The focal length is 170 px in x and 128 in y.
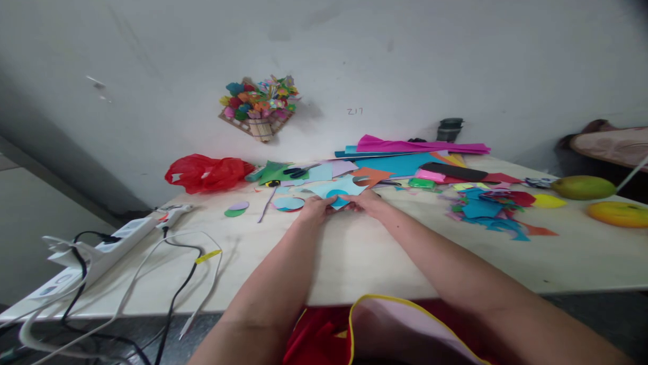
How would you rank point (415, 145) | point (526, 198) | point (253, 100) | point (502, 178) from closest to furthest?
1. point (526, 198)
2. point (502, 178)
3. point (253, 100)
4. point (415, 145)

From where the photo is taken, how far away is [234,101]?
0.61m

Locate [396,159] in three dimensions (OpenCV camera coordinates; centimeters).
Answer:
(29.2, -12.1, 67.5)

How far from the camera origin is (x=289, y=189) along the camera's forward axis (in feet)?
1.87

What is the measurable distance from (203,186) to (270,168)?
27.6 centimetres

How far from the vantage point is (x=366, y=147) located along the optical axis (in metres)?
0.77

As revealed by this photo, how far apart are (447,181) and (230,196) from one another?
69.0cm

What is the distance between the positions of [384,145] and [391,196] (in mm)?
394

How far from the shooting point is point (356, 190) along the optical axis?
409 millimetres

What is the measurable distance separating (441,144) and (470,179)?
31.2cm

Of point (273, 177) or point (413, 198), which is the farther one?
point (273, 177)

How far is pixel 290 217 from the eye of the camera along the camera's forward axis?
1.419 feet

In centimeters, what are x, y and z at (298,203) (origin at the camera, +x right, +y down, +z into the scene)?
(-7.3, 8.0, 47.8)

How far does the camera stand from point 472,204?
0.36m

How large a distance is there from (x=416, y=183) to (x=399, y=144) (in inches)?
13.28

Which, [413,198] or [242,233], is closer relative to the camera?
[242,233]

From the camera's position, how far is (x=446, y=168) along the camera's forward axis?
1.780ft

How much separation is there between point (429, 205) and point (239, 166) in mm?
652

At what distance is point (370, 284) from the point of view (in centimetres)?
25.5

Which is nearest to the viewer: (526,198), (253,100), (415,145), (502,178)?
(526,198)

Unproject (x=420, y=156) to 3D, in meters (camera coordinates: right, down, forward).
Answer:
(0.388, -0.137, 0.676)

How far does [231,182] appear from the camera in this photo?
60.2cm

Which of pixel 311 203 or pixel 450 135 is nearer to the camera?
pixel 311 203
